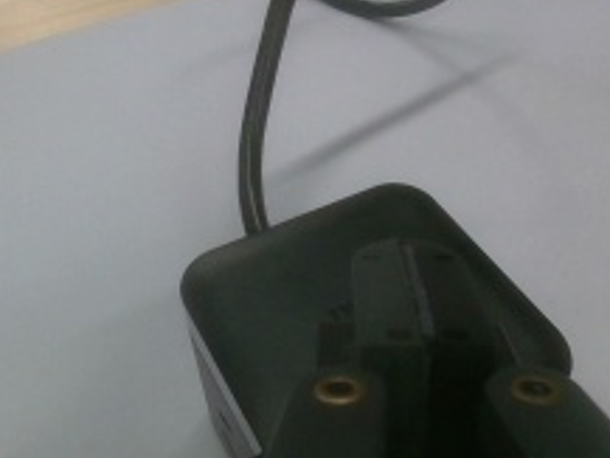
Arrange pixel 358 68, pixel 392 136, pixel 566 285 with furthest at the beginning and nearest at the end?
pixel 358 68, pixel 392 136, pixel 566 285

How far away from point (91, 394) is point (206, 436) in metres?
0.034

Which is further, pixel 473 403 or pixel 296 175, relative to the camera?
pixel 296 175

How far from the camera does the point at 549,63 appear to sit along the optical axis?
0.913ft

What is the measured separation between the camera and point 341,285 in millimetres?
107

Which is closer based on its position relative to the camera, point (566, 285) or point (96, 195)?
point (566, 285)

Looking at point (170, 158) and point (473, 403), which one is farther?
point (170, 158)

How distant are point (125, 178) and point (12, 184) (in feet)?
0.125

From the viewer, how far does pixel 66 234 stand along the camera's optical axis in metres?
0.202

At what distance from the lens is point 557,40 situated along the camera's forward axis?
29.2 centimetres

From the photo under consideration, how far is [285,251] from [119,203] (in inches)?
4.19

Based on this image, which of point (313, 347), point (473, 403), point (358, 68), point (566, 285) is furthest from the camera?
point (358, 68)

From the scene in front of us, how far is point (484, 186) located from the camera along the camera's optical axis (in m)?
0.222

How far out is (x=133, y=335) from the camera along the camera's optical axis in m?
0.177

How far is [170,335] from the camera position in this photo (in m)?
0.177

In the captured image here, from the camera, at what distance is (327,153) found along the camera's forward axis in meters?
0.232

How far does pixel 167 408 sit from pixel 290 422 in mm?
106

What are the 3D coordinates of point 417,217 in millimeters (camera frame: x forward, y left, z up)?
(122, -23, 2)

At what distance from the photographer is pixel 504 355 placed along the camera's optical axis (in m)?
0.079

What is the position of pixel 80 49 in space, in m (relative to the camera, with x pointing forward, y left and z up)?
(0.273, 0.097, 0.078)

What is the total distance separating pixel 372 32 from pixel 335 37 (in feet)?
0.060

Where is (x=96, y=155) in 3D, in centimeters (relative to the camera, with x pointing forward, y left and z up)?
(22.8, 7.6, 2.6)

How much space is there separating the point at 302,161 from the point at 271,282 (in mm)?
115
